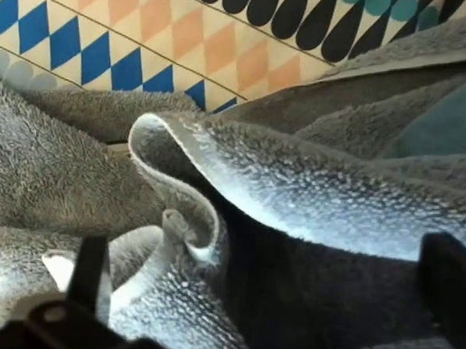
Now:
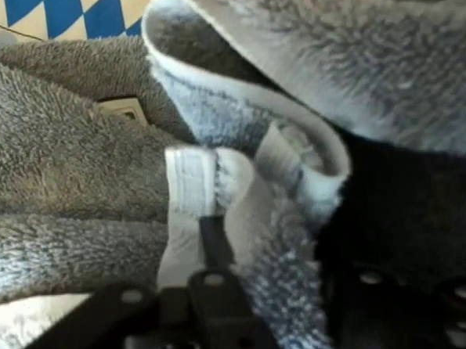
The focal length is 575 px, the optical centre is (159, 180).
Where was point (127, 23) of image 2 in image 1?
[144, 79]
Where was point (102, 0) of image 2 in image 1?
[127, 58]
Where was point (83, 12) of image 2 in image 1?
[110, 66]
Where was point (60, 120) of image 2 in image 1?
[82, 160]
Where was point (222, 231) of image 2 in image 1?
moved
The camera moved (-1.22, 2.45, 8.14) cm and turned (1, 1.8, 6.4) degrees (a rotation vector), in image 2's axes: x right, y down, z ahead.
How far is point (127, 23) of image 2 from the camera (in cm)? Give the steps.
Match in image 1: (144, 79)
Lens distortion: small
Without the rotation = (144, 79) rotated by (-1, -1.8, -6.4) degrees = (115, 92)
Parallax in y = 92 − 23 = 69 px
Pixels from centre = 92 − 180 = -88 px
Depth = (focal length × move down − pixels from centre × move ahead) / parallax = (575 × 2.45 − (-88) × 8.14) / 69 = (1408.75 − (-716.32)) / 69 = 2125.07 / 69 = 30.8 cm
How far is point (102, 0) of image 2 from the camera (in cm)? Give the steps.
Match in image 1: (127, 58)
Lens distortion: small
Without the rotation = (127, 58) rotated by (-1, -1.8, -6.4) degrees = (96, 73)
Parallax in y = 73 − 0 = 73 px
Pixels from centre = 73 − 180 = -107 px
Depth = (focal length × move down − pixels from centre × move ahead) / parallax = (575 × 2.45 − (-107) × 8.14) / 73 = (1408.75 − (-870.98)) / 73 = 2279.73 / 73 = 31.2 cm
